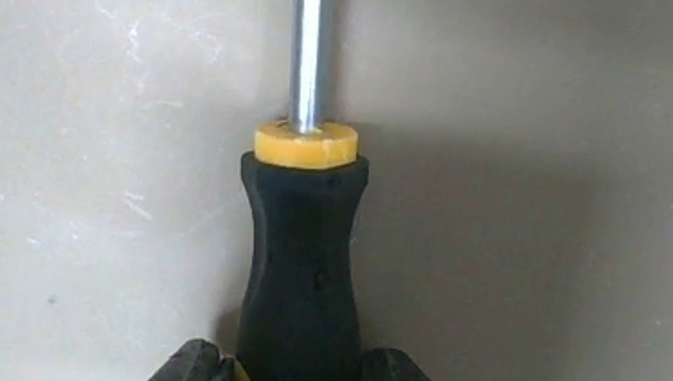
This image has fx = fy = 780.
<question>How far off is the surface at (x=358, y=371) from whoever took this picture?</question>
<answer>Its depth is about 13.3 cm.</answer>
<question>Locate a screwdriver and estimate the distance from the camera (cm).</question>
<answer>(x=299, y=302), 12.5 cm</answer>
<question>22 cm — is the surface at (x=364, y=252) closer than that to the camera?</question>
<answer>yes</answer>
